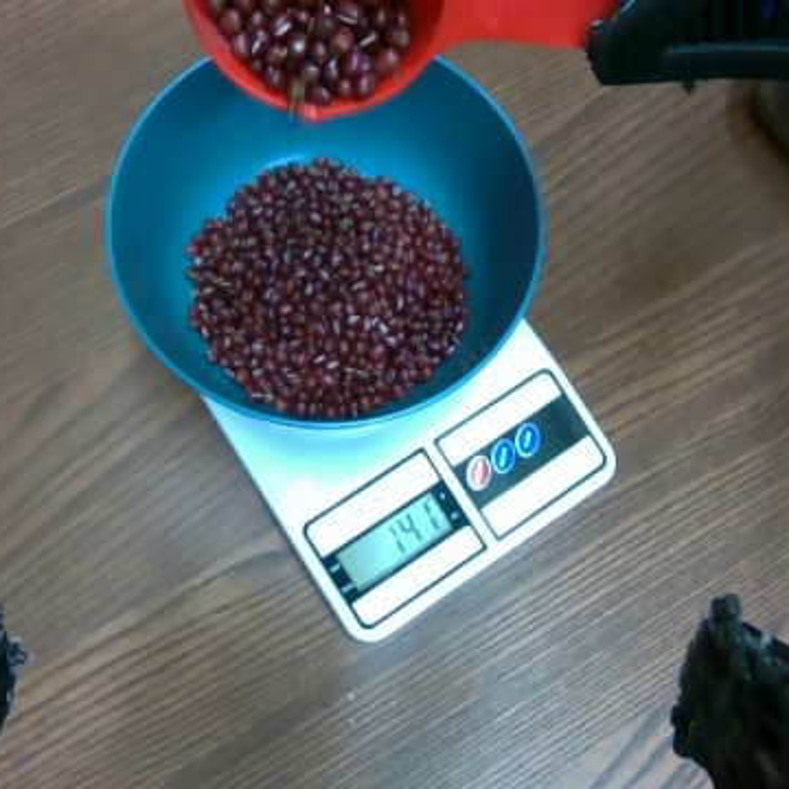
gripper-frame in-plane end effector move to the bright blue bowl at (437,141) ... right 3.5 cm / up 3.4 cm
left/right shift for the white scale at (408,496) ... right 2.3 cm
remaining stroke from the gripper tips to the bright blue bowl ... 26.6 cm
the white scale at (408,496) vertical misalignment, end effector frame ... down 11.4 cm
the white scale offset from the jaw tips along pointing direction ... 20.4 cm
